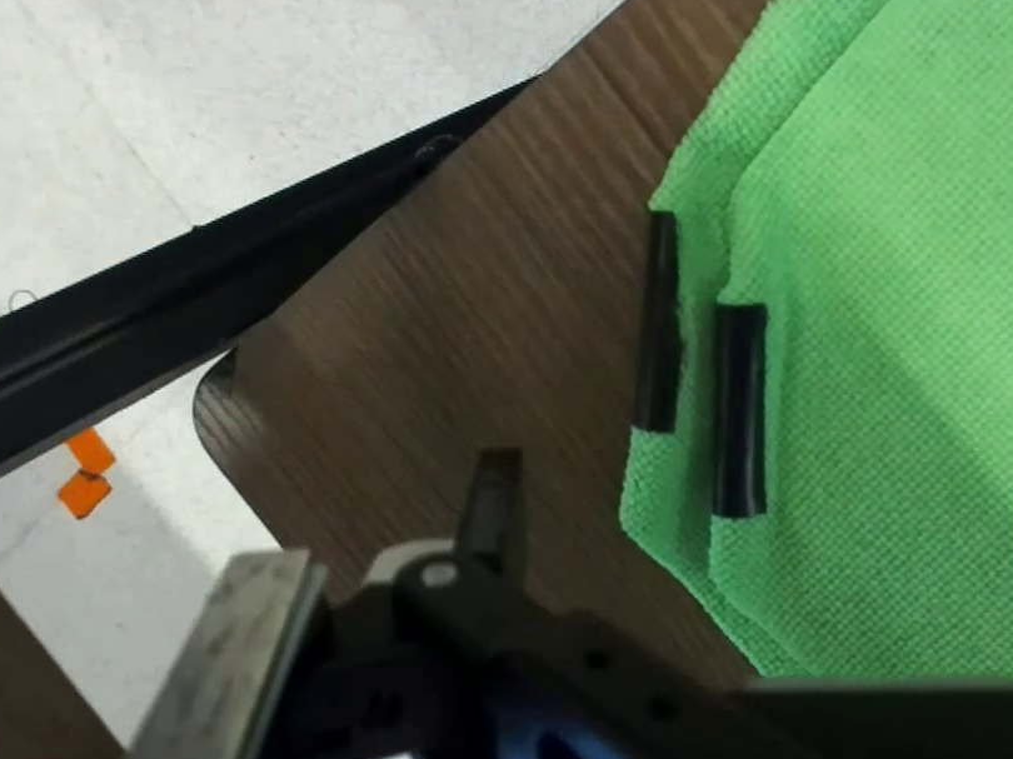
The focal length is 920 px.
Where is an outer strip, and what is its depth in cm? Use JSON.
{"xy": [658, 321], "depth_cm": 20.2}
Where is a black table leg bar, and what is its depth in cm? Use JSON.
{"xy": [136, 265], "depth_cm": 21.7}
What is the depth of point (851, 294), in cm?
19.6
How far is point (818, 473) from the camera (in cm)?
20.5
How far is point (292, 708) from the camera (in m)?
0.097
